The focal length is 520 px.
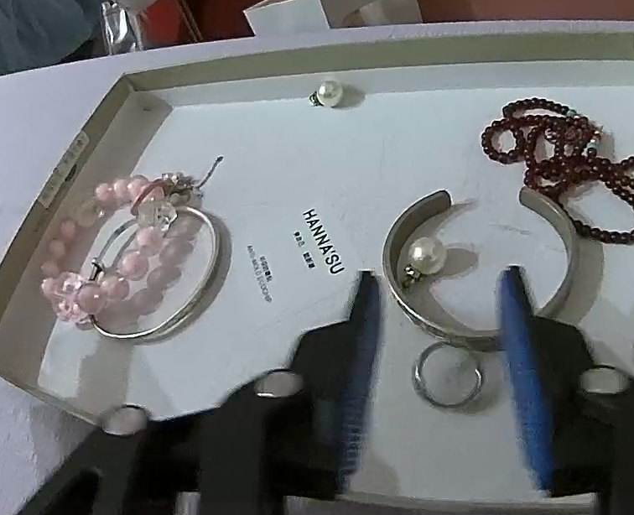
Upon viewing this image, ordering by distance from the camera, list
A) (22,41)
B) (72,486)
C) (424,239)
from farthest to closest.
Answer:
(22,41) → (424,239) → (72,486)

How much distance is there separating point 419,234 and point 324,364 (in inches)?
4.46

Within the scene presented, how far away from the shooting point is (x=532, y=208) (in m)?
0.181

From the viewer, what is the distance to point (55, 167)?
0.259 m

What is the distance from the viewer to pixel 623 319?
0.147 m

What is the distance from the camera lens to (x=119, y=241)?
24.9 cm

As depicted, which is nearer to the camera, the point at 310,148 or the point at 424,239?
the point at 424,239

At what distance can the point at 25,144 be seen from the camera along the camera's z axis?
0.354m

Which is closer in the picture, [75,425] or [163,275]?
[75,425]

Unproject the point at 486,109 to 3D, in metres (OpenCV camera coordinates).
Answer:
(0.075, -0.066, 0.216)

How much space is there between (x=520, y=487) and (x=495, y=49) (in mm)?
184

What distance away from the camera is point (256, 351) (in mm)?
190

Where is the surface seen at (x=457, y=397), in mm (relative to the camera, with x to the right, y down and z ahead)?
(42, 45, 156)

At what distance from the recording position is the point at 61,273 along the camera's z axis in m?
0.245

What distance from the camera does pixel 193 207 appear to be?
0.245 m

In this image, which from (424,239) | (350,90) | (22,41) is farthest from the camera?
(22,41)

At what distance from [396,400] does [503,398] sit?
0.112ft

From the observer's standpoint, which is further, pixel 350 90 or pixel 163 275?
pixel 350 90

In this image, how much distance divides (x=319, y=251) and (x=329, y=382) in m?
0.124

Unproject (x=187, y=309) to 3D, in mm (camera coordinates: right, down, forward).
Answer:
(-54, 23, 209)

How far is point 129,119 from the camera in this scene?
0.974ft

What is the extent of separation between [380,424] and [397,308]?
0.140 ft

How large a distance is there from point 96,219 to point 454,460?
0.214 meters
